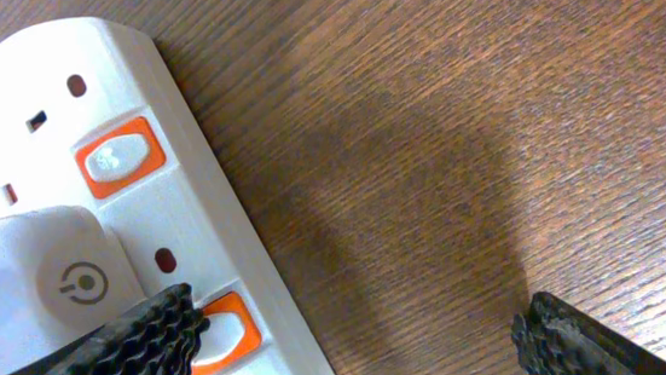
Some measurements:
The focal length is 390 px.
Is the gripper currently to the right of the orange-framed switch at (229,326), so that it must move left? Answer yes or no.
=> yes
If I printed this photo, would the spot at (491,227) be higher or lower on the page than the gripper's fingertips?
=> higher
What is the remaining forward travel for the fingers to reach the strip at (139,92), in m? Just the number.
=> 0.035
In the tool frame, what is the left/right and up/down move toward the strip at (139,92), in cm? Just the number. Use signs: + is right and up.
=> (-6.2, 4.4)
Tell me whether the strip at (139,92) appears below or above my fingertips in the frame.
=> above
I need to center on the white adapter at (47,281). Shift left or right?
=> left
